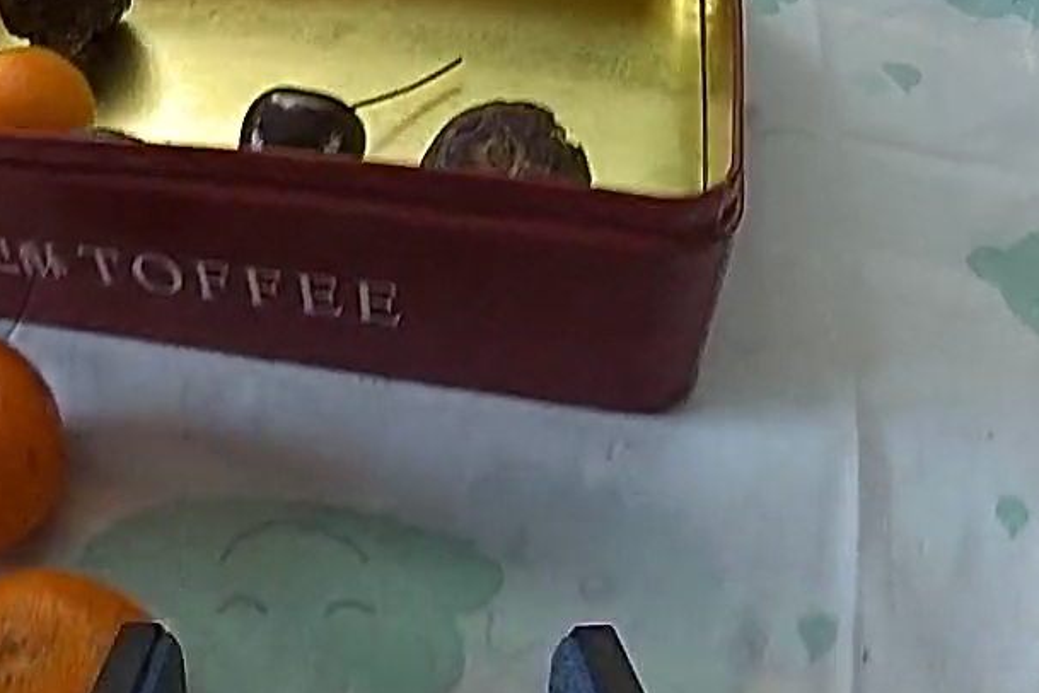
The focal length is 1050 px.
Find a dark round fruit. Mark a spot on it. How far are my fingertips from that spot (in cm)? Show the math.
Where the fingertips would meet: pixel (374, 673), depth ≈ 12.9 cm
Dark round fruit: pixel (488, 137), depth ≈ 20.5 cm
Ahead = object depth − fingertip depth = 20.5 − 12.9 = 7.6 cm
Right of the fingertips ≈ 2.3 cm
Down from the fingertips ≈ -8.6 cm
Distance = √(ahead² + right² + down²) = √(7.6² + 2.3² + (-8.6)²) = 11.7 cm
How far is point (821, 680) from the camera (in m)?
0.155
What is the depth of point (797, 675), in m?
0.156
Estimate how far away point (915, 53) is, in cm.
26.4
